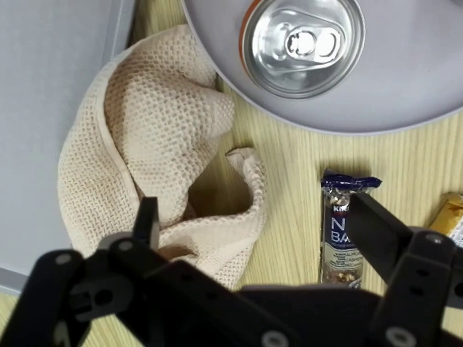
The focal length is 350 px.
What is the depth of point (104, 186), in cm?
30.6
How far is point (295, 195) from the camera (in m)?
0.316
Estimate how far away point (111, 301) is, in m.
0.105
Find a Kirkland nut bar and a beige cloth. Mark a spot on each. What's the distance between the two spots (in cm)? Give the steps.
Kirkland nut bar: pixel (341, 269), depth ~ 32.1 cm
Beige cloth: pixel (155, 117), depth ~ 25.2 cm
Gap across the image ~ 20.8 cm
Depth gap = 32.1 - 25.2 = 6.9 cm
Total distance = sqrt(gap across the image**2 + depth gap**2) = sqrt(20.8**2 + 6.9**2) = 21.9 cm
